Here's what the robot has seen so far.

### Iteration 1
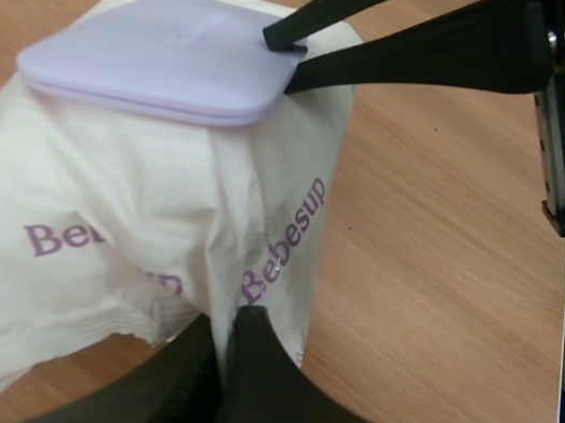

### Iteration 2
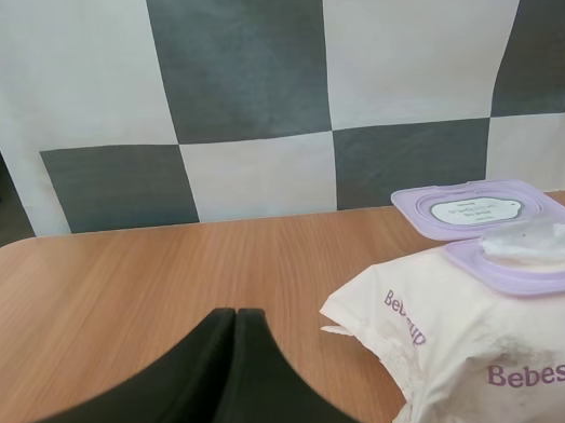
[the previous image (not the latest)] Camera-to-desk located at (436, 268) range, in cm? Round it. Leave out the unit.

24

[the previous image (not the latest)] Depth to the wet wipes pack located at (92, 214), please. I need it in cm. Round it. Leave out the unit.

12

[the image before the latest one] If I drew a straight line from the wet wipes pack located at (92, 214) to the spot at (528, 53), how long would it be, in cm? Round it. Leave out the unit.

12

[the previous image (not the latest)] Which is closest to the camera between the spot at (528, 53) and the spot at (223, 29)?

spot at (528, 53)

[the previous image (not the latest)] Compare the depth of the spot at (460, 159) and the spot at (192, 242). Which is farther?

spot at (460, 159)

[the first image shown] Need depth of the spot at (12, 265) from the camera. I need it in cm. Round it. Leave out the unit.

12

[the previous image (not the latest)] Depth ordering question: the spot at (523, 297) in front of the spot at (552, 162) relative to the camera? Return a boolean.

False

